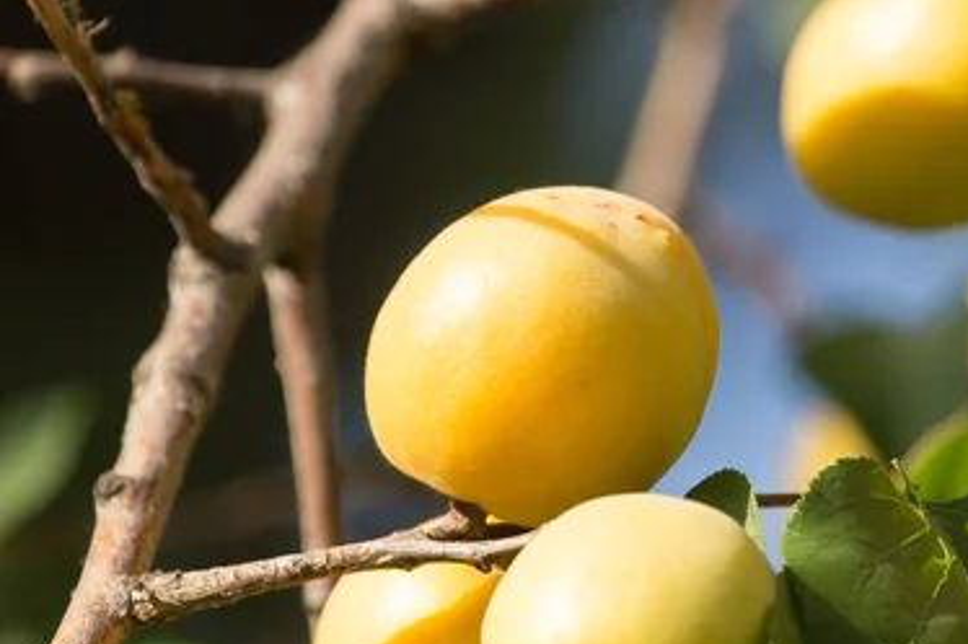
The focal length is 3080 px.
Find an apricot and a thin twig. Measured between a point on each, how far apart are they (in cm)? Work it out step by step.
Apricot: at (544, 353), depth: about 35.7 cm
Thin twig: at (322, 528), depth: about 43.9 cm
Difference in the image plane: about 4.2 cm
Depth difference = 43.9 - 35.7 = 8.2 cm
Straight-line distance = sqrt(difference in the image plane^2 + depth difference^2) = sqrt(4.2^2 + 8.2^2) = 9.2 cm
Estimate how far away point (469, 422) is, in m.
0.359
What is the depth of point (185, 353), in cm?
39.7
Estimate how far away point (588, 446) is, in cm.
35.9
